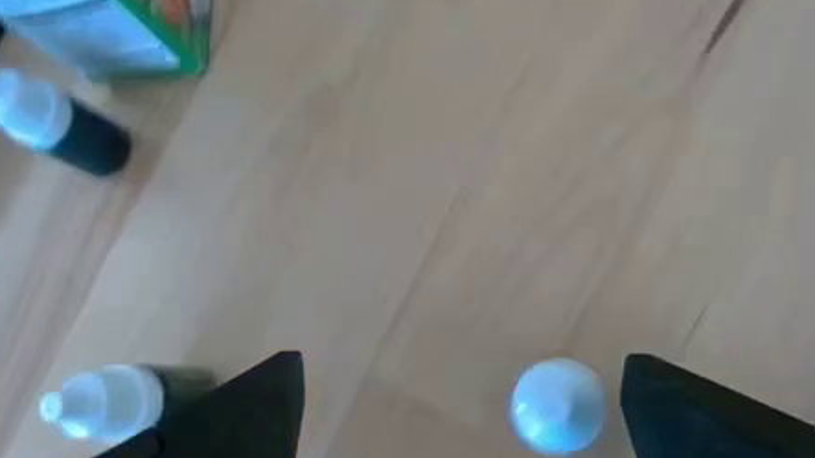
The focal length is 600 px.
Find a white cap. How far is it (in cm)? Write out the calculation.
Pixel: (103, 409)
Edges: (101, 370), (101, 440)
Span in pixels = 440 - 370 = 70 px
Real span ≈ 1.6 cm
Distance from the camera = focal length × real span / span in pixels = 600 × 1.6 / 70 = 13.7 cm
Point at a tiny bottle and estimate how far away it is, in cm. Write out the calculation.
Pixel: (21, 103)
Edges: (27, 146), (56, 87)
Span in pixels = √((56 - 27)² + (146 - 87)²) = 66 px
Real span ≈ 1.9 cm
Distance from the camera = focal length × real span / span in pixels = 600 × 1.9 / 66 = 17.3 cm
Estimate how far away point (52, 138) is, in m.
0.168
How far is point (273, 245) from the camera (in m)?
0.173
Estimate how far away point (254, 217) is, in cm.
17.6
